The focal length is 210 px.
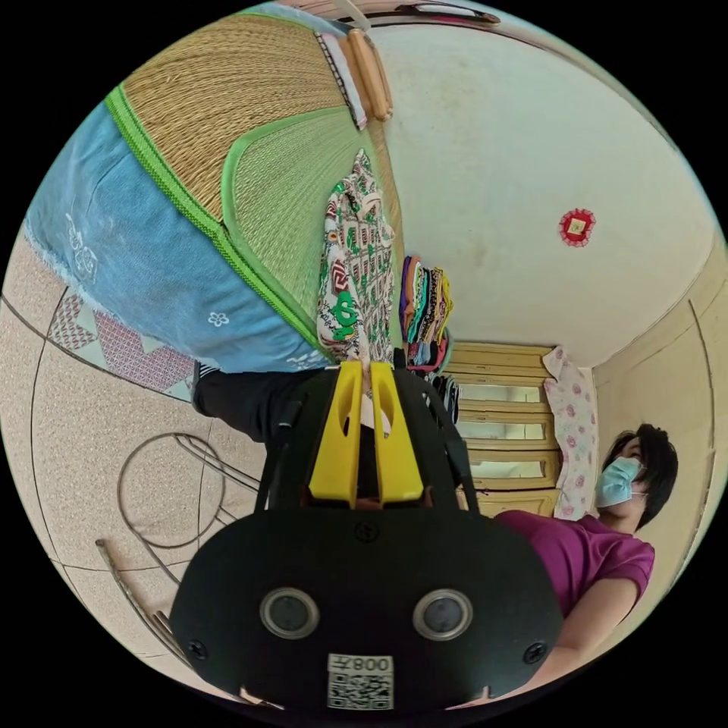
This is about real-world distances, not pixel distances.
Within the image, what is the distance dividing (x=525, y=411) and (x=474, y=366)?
34.58 inches

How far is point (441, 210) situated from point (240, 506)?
7.441 feet

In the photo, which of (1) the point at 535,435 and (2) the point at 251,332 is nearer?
(2) the point at 251,332

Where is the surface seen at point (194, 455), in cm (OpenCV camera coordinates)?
(-76.0, 37.3, 71.3)

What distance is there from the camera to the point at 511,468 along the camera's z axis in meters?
2.03

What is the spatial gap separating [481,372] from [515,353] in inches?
23.01

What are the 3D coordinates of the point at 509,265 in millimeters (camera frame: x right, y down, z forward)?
(1190, -871, 1418)

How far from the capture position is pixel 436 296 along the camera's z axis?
1.43 metres

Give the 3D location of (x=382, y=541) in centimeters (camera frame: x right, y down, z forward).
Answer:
(0.4, 4.5, 4.5)

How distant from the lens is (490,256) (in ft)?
4.60

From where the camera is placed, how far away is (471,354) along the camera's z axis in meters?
2.57

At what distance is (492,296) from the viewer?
1.82 meters

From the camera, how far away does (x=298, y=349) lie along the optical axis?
364mm

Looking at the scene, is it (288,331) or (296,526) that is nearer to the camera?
(296,526)

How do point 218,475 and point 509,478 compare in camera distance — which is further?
point 509,478

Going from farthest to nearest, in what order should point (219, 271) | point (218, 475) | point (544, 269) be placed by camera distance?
point (544, 269) → point (218, 475) → point (219, 271)

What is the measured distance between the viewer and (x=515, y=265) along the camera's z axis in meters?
1.40

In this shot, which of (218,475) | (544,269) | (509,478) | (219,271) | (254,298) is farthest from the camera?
(509,478)

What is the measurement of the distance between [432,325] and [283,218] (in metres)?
1.38

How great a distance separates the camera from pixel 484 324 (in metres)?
2.27

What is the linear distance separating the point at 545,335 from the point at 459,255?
5.729ft

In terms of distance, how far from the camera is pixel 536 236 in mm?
1081

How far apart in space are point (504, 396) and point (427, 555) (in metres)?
2.85
